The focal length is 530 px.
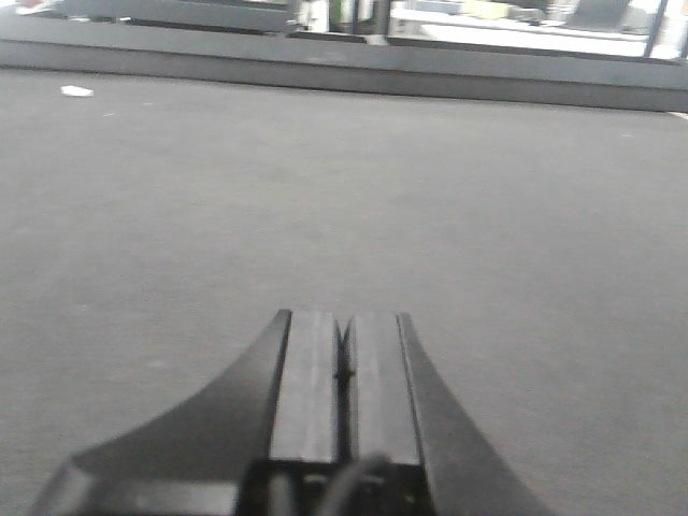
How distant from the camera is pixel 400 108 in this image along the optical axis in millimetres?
885

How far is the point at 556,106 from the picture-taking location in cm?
99.0

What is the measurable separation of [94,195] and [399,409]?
461 mm

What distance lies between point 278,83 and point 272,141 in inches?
14.37

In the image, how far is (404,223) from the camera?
1.596 feet

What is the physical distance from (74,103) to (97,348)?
54.9 cm

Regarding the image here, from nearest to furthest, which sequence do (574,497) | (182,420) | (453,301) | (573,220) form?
1. (182,420)
2. (574,497)
3. (453,301)
4. (573,220)

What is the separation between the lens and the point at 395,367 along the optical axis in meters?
0.10

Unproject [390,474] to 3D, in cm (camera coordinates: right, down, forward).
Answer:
(0.8, 3.2, 7.2)

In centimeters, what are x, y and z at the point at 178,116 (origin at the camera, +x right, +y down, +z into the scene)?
(-20.8, -16.0, 72.6)

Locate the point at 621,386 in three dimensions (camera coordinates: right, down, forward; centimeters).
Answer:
(16.6, 8.7, 30.6)

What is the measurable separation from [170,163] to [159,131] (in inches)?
4.43

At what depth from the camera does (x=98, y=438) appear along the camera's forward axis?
24.5 centimetres

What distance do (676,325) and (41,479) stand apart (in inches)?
15.42

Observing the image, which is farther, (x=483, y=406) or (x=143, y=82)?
(x=143, y=82)

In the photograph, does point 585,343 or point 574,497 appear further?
point 585,343

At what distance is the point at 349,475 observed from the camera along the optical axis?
0.07 m

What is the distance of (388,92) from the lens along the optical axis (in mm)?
1005

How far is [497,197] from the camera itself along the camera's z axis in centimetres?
56.1

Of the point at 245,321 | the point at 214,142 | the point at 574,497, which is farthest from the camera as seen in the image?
the point at 214,142

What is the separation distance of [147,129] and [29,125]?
13.4 centimetres

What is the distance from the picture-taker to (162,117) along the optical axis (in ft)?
2.34

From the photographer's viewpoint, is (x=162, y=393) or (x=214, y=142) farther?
(x=214, y=142)
